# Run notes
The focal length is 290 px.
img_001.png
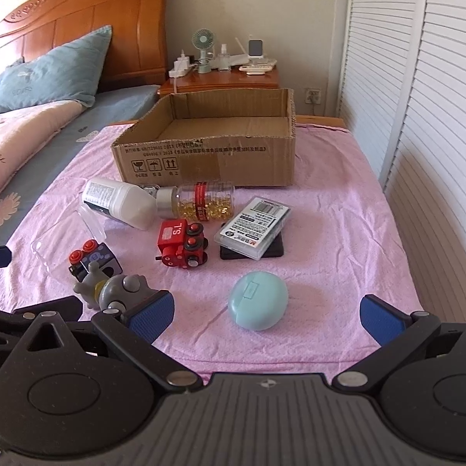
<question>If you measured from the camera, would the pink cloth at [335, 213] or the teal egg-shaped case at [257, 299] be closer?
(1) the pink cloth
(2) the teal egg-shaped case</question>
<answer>(2)</answer>
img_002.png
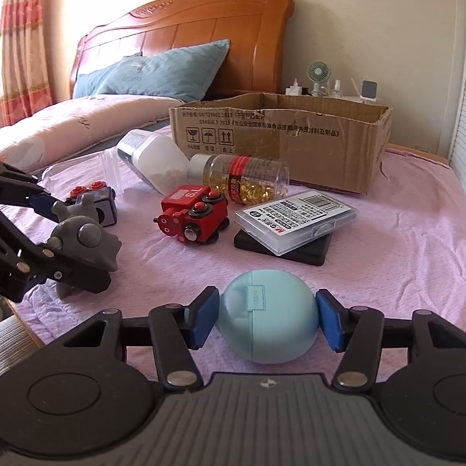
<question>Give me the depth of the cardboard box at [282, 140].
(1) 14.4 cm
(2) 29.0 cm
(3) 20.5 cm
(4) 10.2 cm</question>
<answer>(2)</answer>
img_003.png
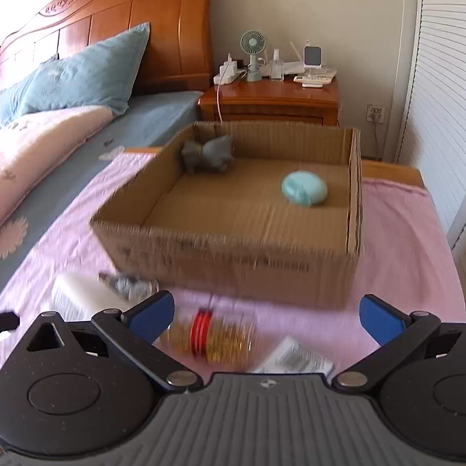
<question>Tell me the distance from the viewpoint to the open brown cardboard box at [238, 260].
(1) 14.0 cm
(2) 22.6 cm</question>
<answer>(2)</answer>
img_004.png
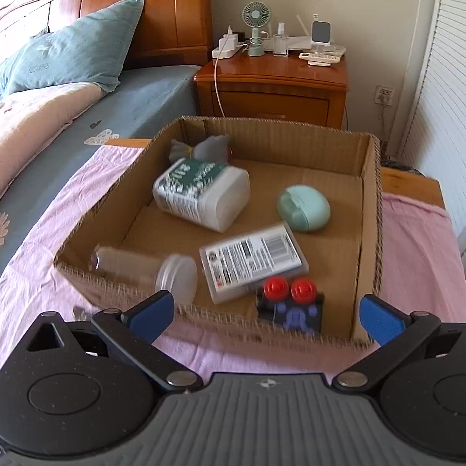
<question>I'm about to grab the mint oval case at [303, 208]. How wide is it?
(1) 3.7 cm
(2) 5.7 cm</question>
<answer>(2)</answer>
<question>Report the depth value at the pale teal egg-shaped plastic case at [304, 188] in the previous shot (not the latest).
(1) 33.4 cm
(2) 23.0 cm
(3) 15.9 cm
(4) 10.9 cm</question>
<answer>(1)</answer>
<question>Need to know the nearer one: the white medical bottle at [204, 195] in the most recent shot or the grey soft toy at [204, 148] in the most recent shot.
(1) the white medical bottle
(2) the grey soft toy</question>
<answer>(1)</answer>
